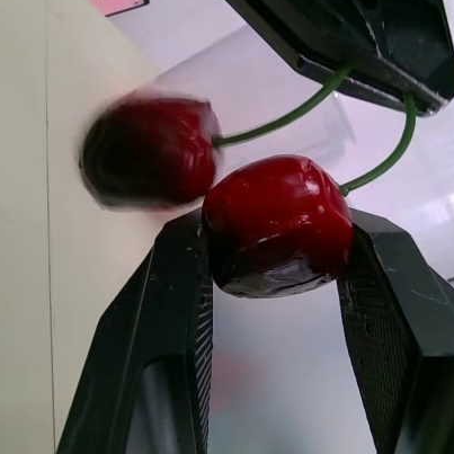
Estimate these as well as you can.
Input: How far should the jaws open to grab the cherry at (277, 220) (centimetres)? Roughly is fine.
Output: That'd be about 3 centimetres.
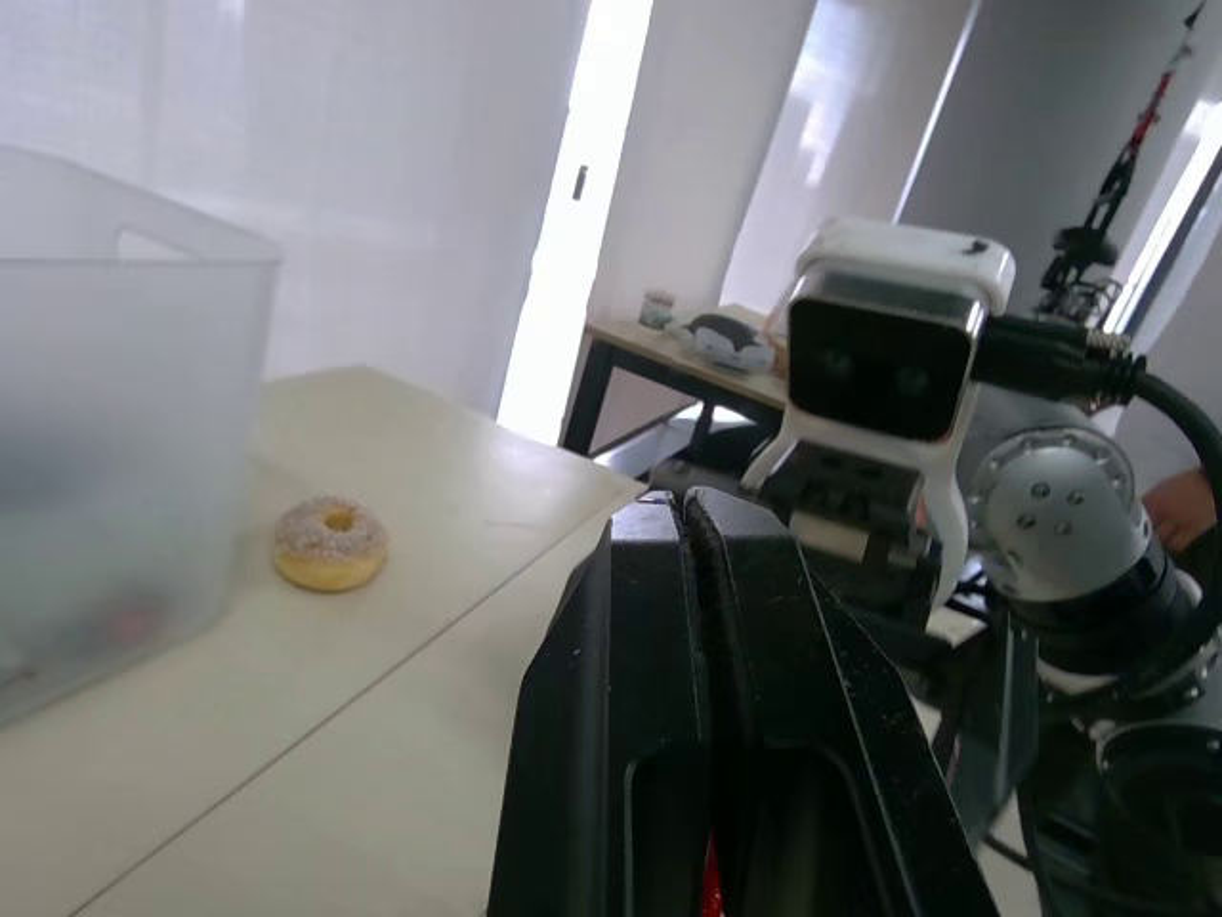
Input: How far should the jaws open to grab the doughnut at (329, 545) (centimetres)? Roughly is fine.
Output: That'd be about 7 centimetres.
